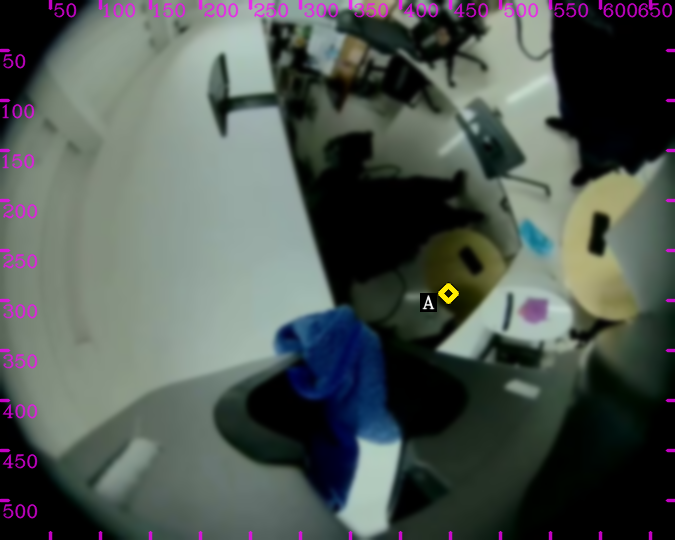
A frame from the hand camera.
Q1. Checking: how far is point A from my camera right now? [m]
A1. 0.979m

